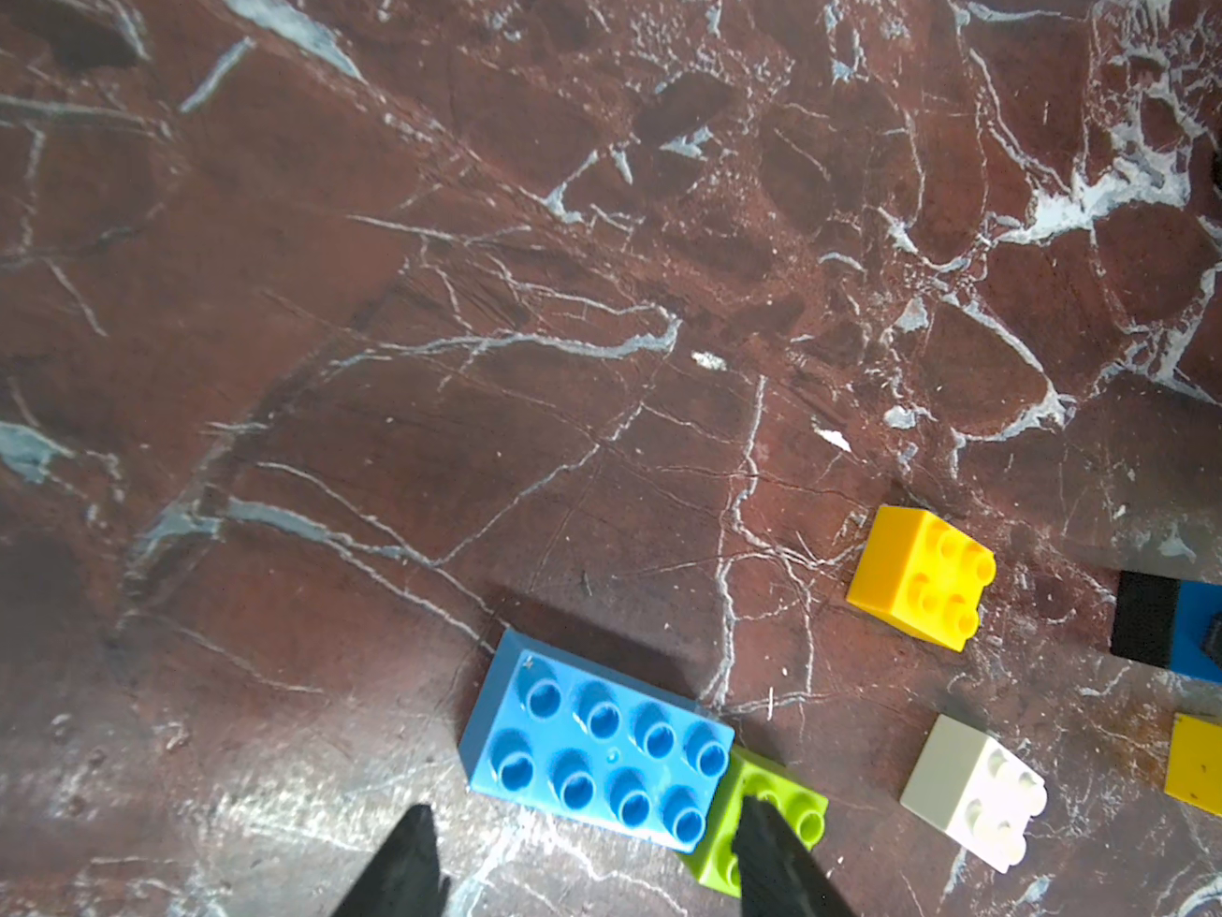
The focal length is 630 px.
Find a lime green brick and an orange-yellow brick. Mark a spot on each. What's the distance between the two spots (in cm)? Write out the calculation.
Lime green brick: at (754, 777), depth ≈ 16.9 cm
Orange-yellow brick: at (923, 578), depth ≈ 18.6 cm
Difference across the image ≈ 7.2 cm
Depth difference = 18.6 − 16.9 = 1.7 cm
Distance = √(difference across the image² + depth difference²) = √(7.2² + 1.7²) = 7.4 cm
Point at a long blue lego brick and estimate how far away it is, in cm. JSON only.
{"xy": [586, 746], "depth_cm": 15.1}
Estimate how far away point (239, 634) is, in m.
0.14
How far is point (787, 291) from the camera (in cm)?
19.0
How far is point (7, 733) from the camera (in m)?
0.13
